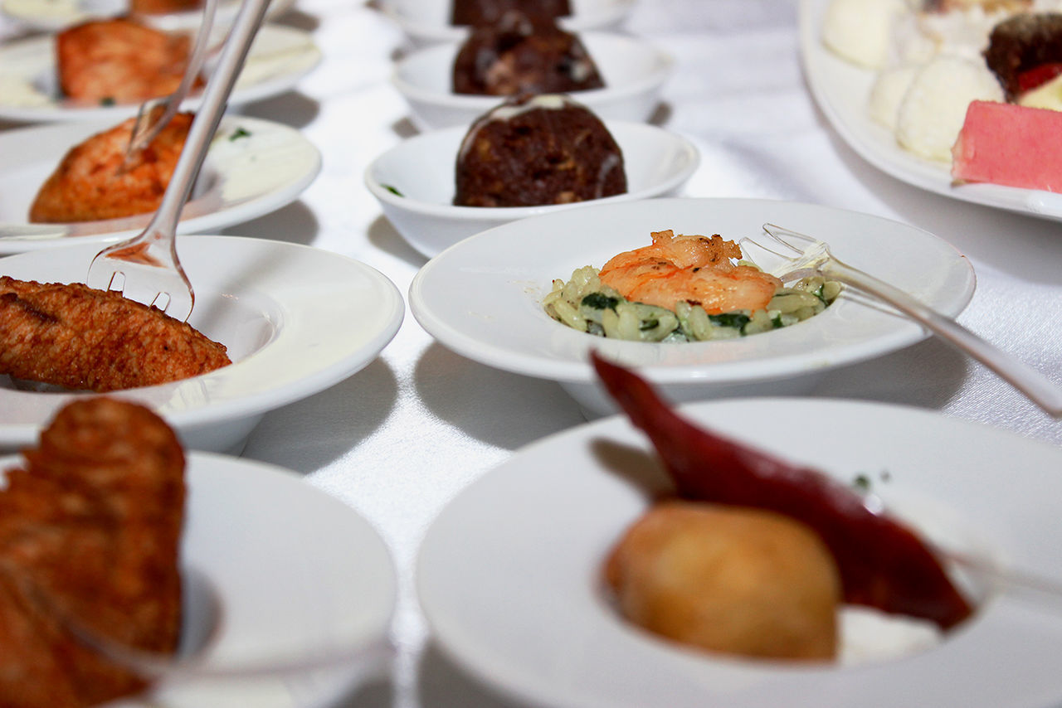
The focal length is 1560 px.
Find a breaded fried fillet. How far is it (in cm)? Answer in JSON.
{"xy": [104, 175], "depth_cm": 56.6}
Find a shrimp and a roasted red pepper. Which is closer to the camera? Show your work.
Shrimp: at (689, 273), depth ≈ 44.1 cm
Roasted red pepper: at (799, 497), depth ≈ 33.1 cm
Depths: 33.1 < 44.1
Closer to the camera: roasted red pepper
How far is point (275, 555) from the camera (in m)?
0.34
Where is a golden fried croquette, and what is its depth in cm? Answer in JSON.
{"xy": [728, 580], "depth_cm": 31.1}
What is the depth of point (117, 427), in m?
0.34
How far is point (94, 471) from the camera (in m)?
0.33
